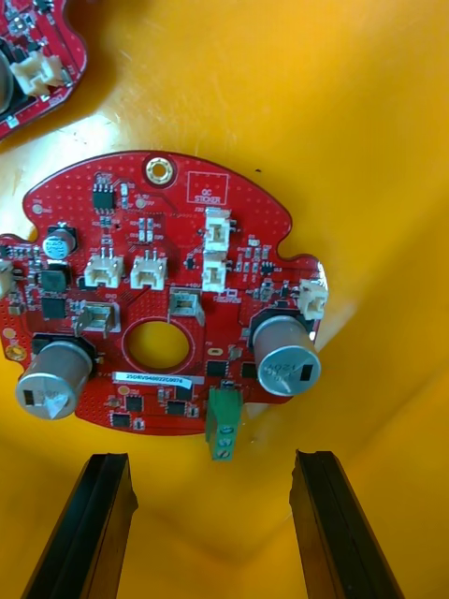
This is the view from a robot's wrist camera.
> What's the z-distance of the spot at (401,339) from the camera, in centimetres?
11.7
> Of the spot at (370,439) and the spot at (206,283), which has the smaller depth?
spot at (206,283)
> Can you tell how far the spot at (166,250) is from the camera, in centimetres?
9.5
> Can you tell how far the spot at (219,145) is from the camera, in centimetres?
9.7
